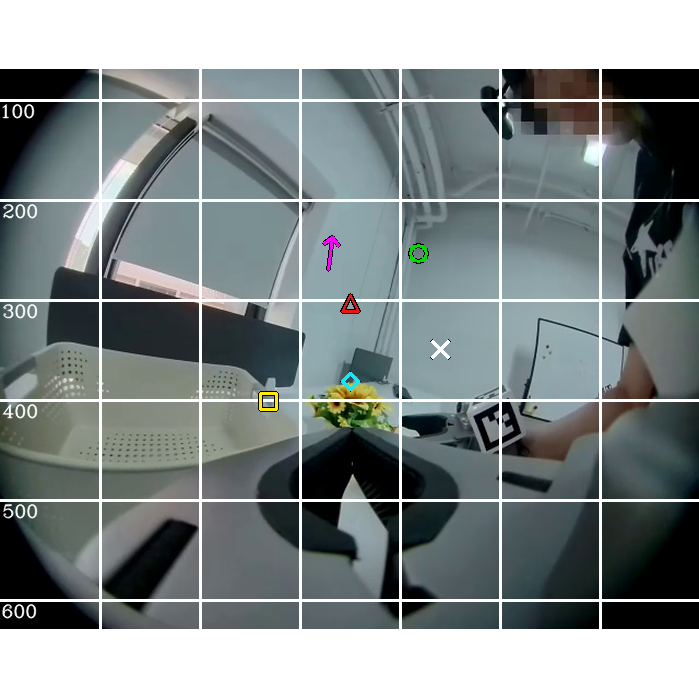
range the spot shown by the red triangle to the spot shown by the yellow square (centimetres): 91
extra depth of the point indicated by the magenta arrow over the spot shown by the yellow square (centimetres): 53
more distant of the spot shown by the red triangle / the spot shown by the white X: spot shown by the white X
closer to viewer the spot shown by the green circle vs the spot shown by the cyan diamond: spot shown by the cyan diamond
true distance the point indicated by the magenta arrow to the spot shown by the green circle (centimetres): 148
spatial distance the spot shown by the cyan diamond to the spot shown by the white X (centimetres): 109
